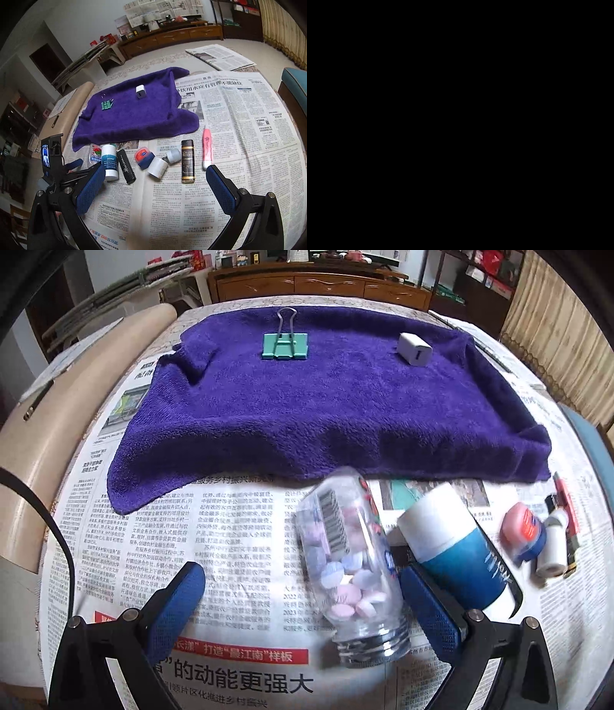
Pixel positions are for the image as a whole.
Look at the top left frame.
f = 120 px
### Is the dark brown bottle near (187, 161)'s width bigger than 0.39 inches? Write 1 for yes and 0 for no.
1

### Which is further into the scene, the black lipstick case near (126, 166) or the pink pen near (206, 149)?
black lipstick case

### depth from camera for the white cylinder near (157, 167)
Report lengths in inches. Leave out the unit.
7.6

